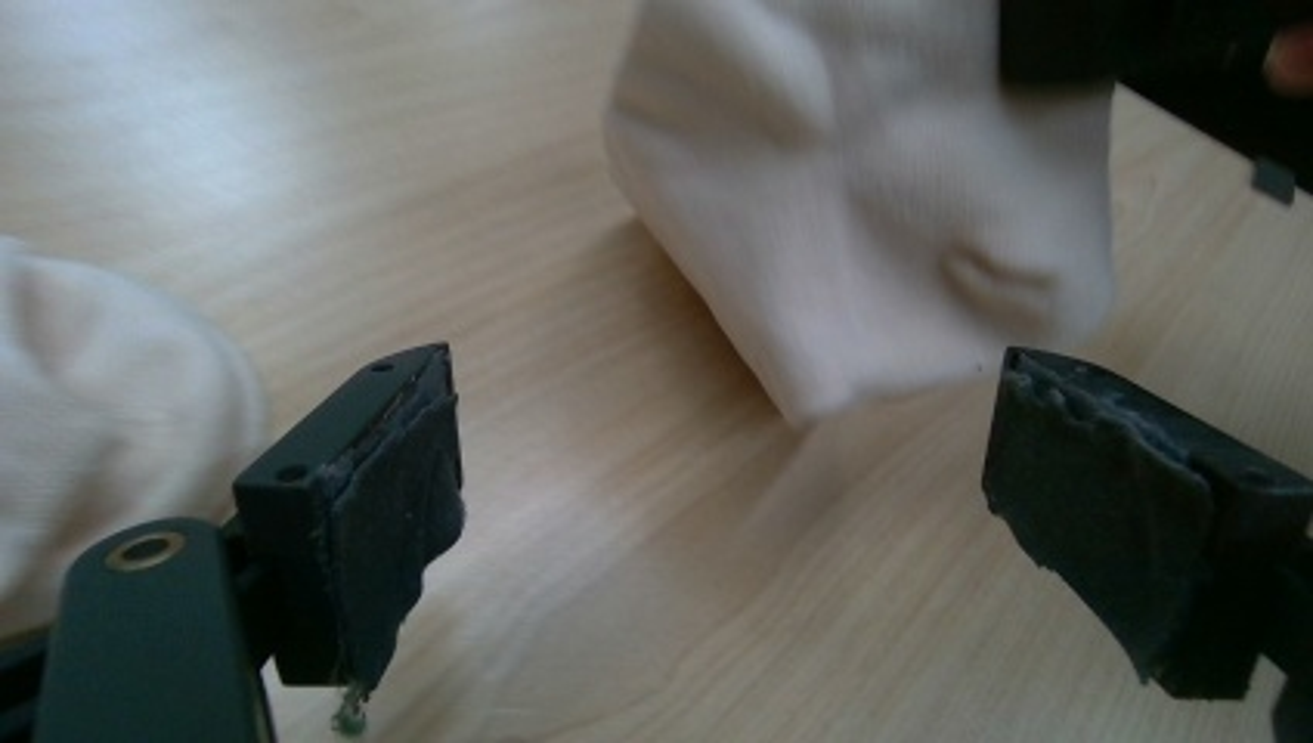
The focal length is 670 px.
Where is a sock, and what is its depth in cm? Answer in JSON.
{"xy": [868, 196], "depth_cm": 12.6}
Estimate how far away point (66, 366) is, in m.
0.124
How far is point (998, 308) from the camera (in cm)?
13.0
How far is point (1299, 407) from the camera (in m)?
0.232
